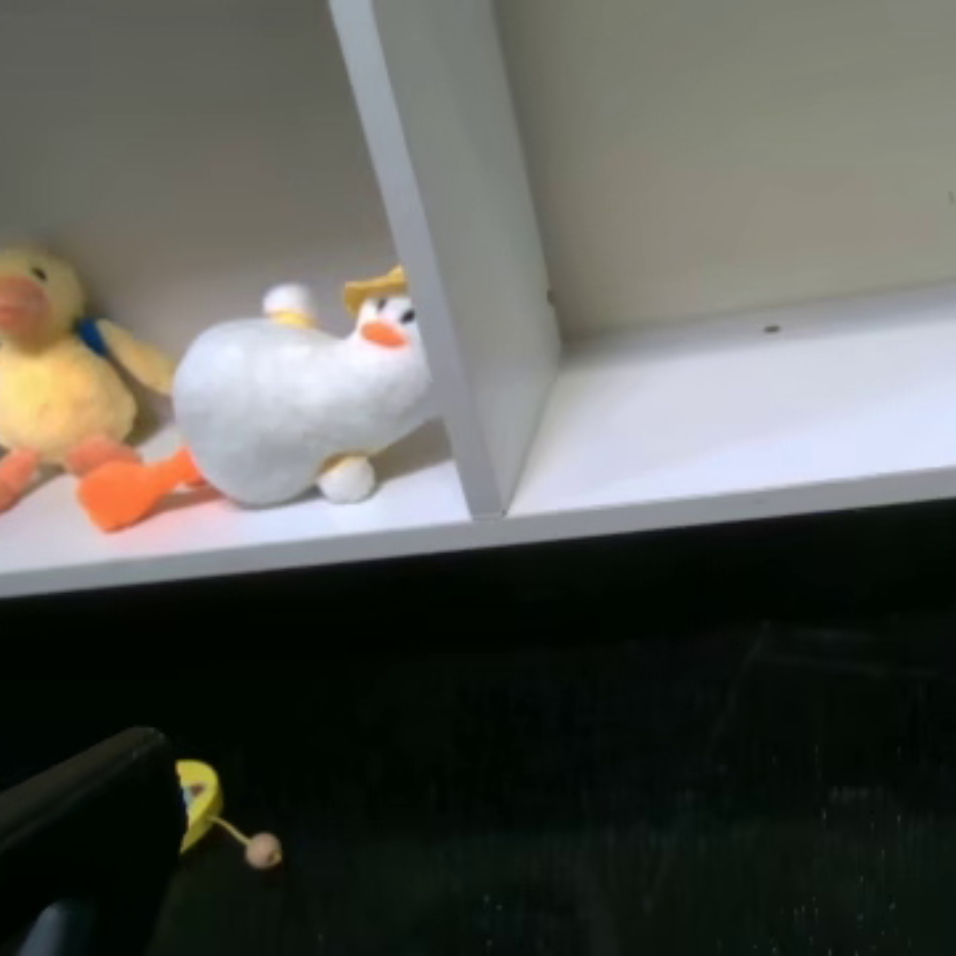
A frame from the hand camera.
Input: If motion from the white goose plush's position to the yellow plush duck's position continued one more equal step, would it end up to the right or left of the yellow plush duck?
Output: Left.
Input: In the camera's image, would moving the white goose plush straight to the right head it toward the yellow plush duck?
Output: No.
